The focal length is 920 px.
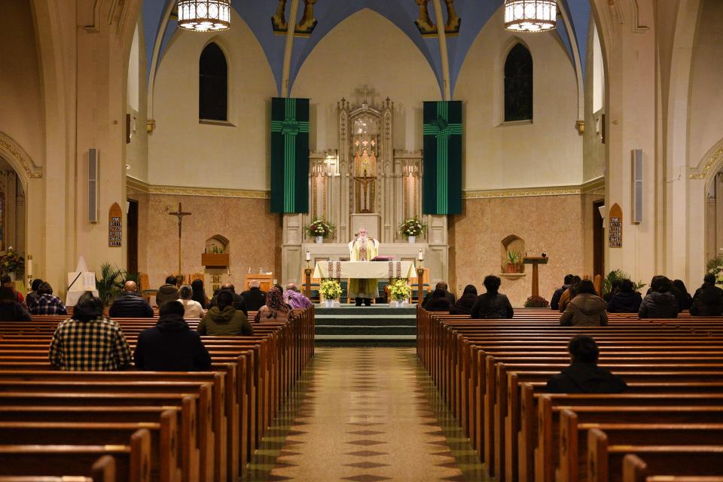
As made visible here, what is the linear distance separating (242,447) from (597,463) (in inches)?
133

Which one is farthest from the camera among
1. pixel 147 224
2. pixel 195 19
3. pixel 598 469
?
pixel 147 224

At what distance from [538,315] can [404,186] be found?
38.7 feet

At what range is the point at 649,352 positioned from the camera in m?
6.70

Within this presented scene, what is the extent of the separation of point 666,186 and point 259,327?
8.39 m

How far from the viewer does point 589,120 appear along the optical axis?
820 inches

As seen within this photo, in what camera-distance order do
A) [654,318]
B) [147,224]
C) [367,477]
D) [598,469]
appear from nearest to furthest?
[598,469] → [367,477] → [654,318] → [147,224]

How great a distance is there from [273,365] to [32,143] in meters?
9.60

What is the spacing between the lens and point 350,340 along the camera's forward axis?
14633 mm

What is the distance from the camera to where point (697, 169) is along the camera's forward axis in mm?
15117

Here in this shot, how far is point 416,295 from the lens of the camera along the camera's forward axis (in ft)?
66.7

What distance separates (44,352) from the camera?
6.64m

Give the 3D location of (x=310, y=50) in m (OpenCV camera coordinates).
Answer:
(-1.28, -4.82, 23.20)

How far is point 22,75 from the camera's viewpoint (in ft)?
51.9

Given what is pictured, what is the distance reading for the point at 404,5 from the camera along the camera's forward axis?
22703mm

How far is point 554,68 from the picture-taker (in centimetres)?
2188

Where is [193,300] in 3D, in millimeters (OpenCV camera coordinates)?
(-2161, 759, 11805)

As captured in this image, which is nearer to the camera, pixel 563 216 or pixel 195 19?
pixel 195 19

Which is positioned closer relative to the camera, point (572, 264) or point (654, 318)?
point (654, 318)

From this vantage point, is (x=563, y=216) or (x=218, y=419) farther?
(x=563, y=216)

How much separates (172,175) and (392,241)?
18.2 ft

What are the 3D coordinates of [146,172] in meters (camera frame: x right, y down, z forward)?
(-4.97, -1.59, 21.23)

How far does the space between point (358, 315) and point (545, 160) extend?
8.19 metres
